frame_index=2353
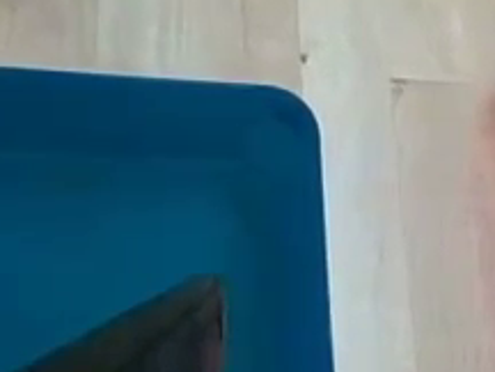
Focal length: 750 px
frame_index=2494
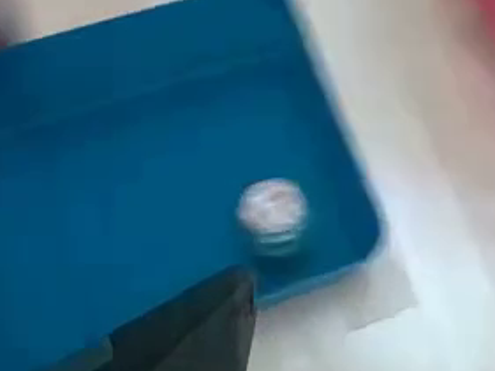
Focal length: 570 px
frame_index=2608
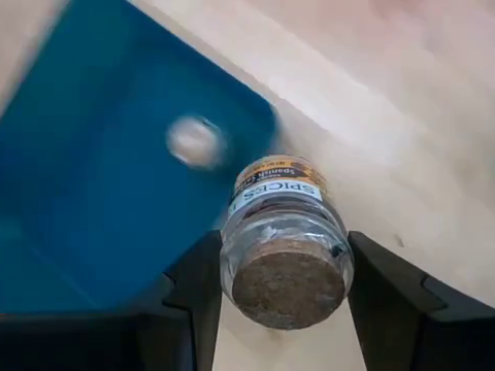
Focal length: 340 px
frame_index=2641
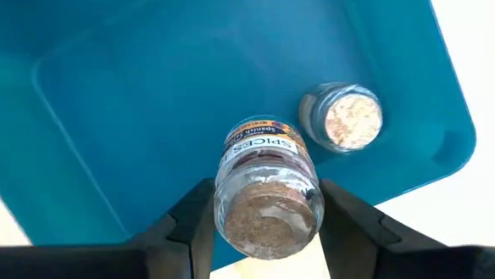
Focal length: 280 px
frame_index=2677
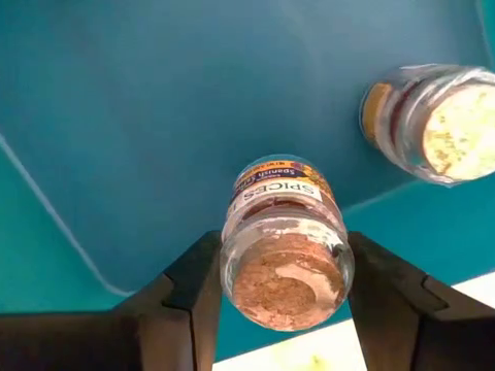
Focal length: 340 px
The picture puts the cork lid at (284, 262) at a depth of 84 mm.
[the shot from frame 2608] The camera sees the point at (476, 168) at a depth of 248 mm.
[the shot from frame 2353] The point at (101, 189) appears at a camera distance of 329 mm.
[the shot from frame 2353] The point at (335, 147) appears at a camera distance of 358 mm.
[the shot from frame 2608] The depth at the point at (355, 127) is 266 mm.
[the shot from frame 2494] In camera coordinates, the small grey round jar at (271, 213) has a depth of 306 mm.
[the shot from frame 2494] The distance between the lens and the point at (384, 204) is 363 mm.
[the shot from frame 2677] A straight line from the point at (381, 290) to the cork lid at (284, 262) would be 24 mm long.
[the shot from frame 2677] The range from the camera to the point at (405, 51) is 150 mm.
